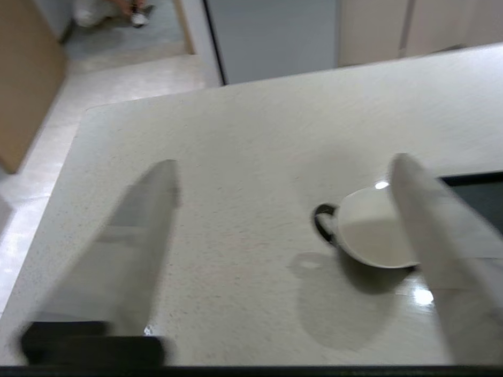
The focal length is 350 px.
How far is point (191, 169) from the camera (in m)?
0.551
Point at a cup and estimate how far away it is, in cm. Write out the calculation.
Position in the image: (370, 233)
Edges: (347, 196), (376, 267)
Apparent size = √((376 − 347)² + (267 − 196)²) = 77 px
Physical size ≈ 7.7 cm
Depth = focal length × physical size ÷ apparent size = 350 × 7.7 ÷ 77 = 35.0 cm
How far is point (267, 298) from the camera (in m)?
0.399
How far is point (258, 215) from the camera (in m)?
0.476
